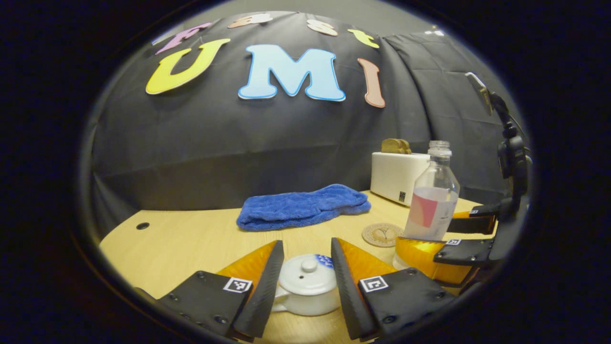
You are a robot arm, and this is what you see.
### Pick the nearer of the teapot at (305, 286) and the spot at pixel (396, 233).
Out of the teapot at (305, 286) and the spot at pixel (396, 233), closest to the camera is the teapot at (305, 286).

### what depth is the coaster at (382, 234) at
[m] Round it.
The distance between the lens and the coaster at (382, 234) is 0.27 m.

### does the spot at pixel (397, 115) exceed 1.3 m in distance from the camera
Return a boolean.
False

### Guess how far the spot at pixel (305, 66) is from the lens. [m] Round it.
The spot at pixel (305, 66) lies at roughly 0.44 m from the camera.

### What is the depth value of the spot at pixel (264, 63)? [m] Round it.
The spot at pixel (264, 63) sits 0.40 m from the camera.

